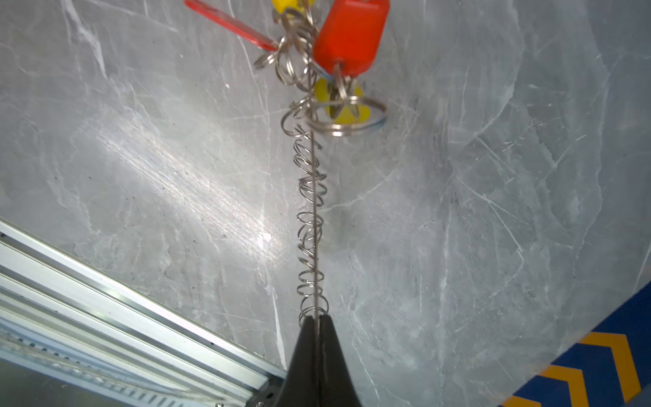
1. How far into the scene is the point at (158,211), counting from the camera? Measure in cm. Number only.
20.4
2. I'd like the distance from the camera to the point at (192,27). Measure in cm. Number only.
16.8
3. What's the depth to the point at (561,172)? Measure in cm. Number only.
24.9
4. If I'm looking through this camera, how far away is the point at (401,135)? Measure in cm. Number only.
21.3
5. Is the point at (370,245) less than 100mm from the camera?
no
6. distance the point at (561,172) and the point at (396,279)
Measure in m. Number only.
0.211
